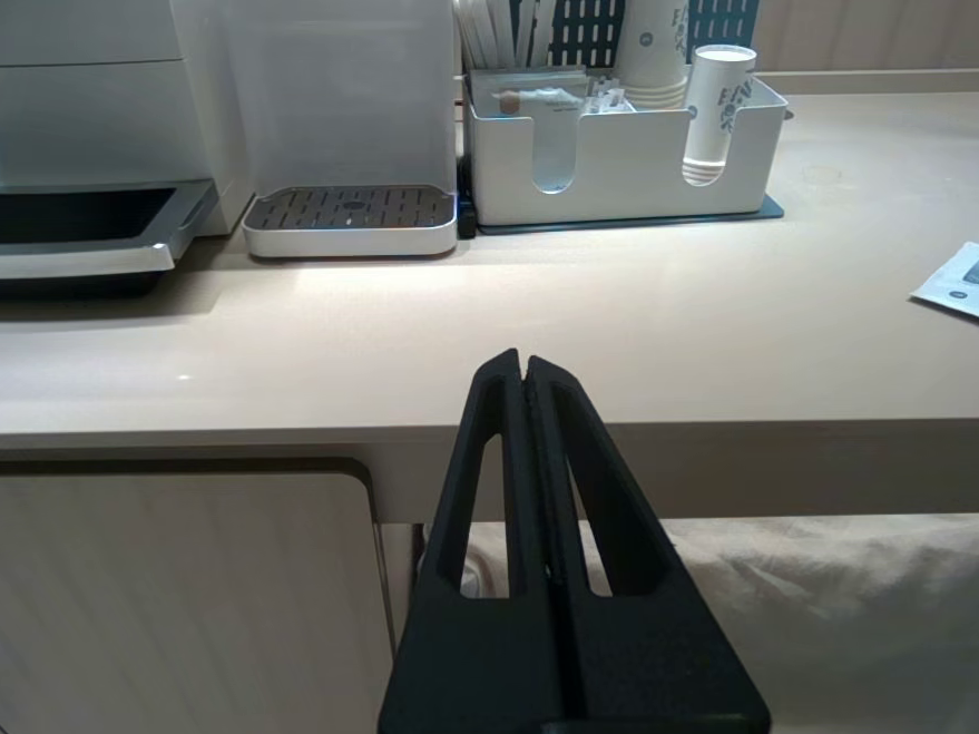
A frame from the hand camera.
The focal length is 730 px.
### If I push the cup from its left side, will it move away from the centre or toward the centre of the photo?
away from the centre

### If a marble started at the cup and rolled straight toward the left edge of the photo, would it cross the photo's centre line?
yes

